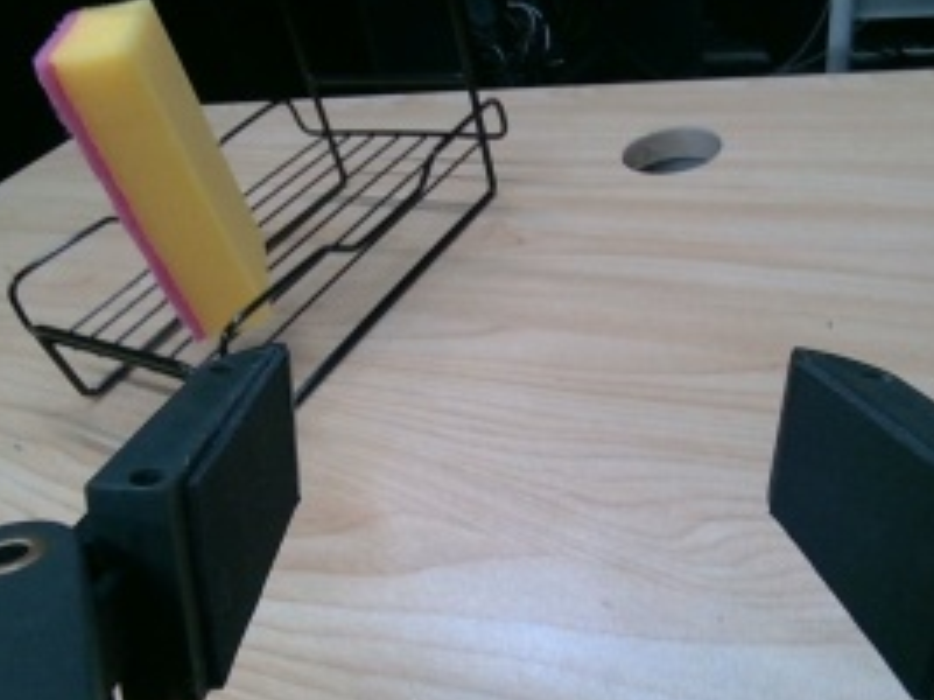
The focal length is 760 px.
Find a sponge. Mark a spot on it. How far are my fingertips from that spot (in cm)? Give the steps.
Where the fingertips would meet: at (534, 415), depth ≈ 11.2 cm
Sponge: at (106, 64), depth ≈ 22.5 cm
Ahead = object depth − fingertip depth = 22.5 − 11.2 = 11.3 cm
Right of the fingertips ≈ -11.8 cm
Down from the fingertips ≈ -9.8 cm
Distance = √(ahead² + right² + down²) = √(11.3² + (-11.8)² + (-9.8)²) = 19.1 cm
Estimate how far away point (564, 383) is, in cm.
27.8
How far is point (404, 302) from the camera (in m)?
0.34
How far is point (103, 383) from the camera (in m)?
0.35
